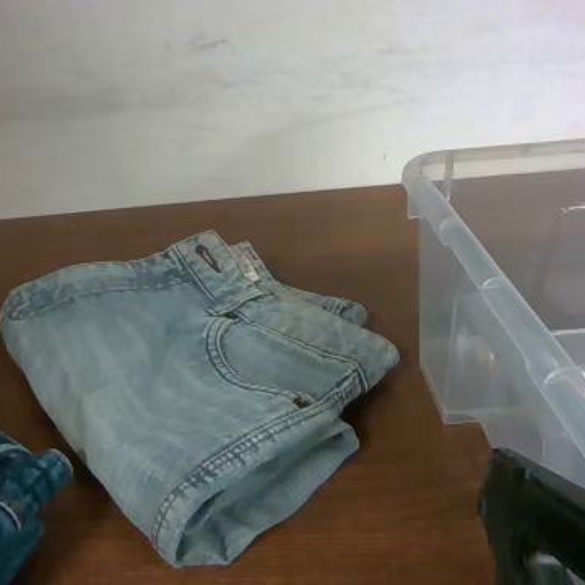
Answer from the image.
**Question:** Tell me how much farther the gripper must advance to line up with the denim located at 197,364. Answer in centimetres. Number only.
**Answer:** 21.0

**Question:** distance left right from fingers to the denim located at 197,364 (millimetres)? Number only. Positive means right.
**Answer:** -20

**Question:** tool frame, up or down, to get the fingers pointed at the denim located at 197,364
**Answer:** down

